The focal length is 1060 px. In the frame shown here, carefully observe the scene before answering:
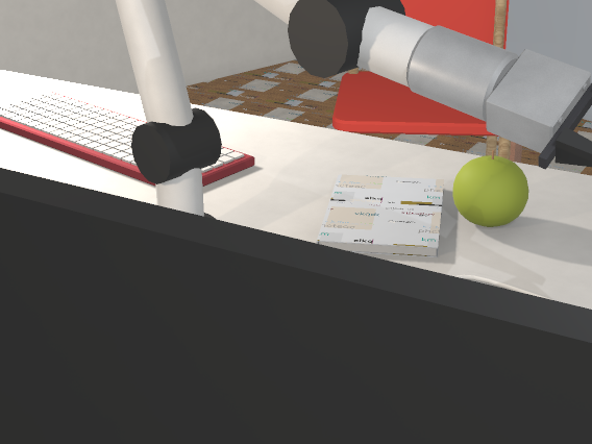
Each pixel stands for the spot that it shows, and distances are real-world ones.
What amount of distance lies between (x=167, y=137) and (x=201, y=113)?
2.30 inches

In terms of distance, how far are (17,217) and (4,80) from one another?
4.486ft

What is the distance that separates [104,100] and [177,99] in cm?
59.5

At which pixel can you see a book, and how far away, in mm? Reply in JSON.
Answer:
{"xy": [384, 216], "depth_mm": 1194}

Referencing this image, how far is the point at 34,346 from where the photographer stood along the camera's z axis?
45.5cm

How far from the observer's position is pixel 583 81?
28.81 inches

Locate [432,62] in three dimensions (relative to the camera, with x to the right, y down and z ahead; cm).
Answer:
(9.7, -11.4, 76.1)

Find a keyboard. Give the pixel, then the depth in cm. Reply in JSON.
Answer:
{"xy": [92, 133], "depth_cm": 144.0}

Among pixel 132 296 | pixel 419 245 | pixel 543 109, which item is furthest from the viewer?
pixel 419 245

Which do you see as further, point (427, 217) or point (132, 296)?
point (427, 217)

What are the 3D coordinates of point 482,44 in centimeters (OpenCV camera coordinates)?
(13.2, -12.7, 75.9)

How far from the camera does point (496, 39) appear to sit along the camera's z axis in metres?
2.79

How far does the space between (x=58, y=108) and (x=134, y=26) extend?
1.750ft

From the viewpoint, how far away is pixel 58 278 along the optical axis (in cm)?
43.0

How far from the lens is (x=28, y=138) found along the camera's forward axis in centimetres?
147.0

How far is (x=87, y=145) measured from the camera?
139.9cm

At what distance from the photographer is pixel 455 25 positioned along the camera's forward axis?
2796mm

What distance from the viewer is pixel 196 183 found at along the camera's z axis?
1092 millimetres
